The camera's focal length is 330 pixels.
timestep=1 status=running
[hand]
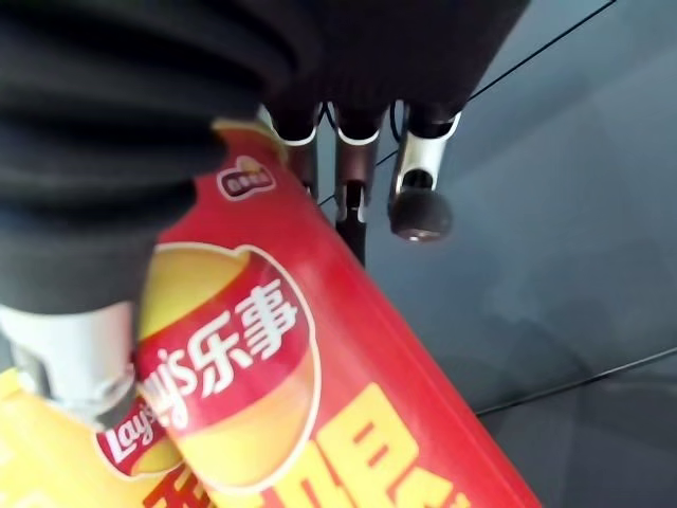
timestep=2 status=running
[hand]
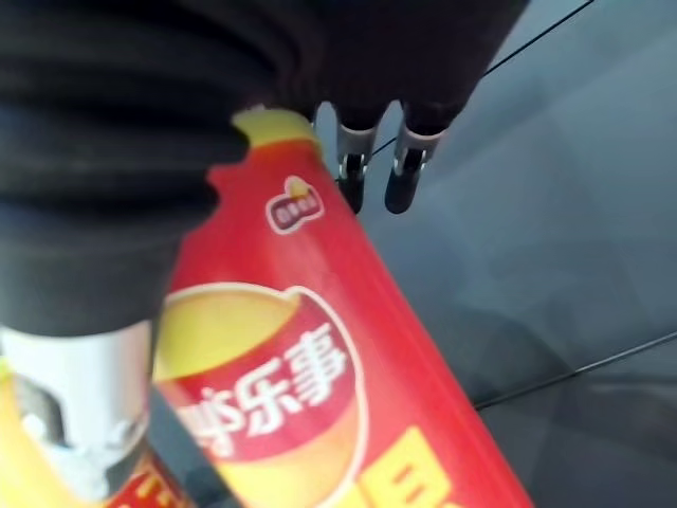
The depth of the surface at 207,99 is 5 cm.
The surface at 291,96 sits 7 cm from the camera.
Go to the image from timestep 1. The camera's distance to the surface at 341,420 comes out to 7 cm.
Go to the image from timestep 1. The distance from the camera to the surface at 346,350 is 7 cm.
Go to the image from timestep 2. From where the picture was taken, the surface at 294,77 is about 7 cm away.
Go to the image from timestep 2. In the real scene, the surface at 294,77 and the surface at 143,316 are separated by 5 cm, point to point.
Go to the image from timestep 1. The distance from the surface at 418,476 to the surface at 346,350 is 3 cm.
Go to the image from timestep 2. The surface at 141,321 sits 6 cm from the camera.
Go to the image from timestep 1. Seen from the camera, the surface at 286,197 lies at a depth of 8 cm.
